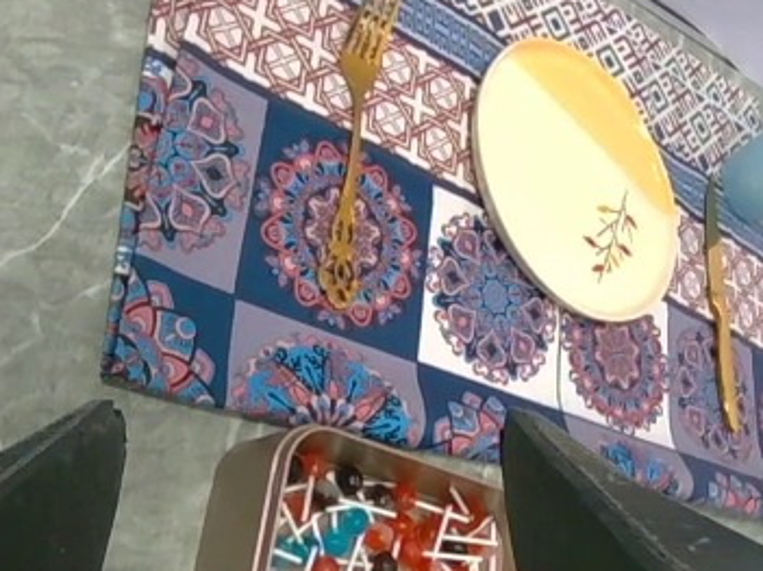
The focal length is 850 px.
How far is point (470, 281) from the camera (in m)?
0.516
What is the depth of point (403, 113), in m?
0.518
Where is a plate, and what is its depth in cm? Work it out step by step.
Position in the image: (568, 157)
Opposite edges: (506, 48), (640, 316)
Size in the image = sqrt((640 - 506)^2 + (316 - 48)^2) = 300 px
Real size: about 20.7 cm
Distance from the camera = focal length * real size / size in the image = 850 * 20.7 / 300 = 58.6 cm
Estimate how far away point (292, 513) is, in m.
0.399
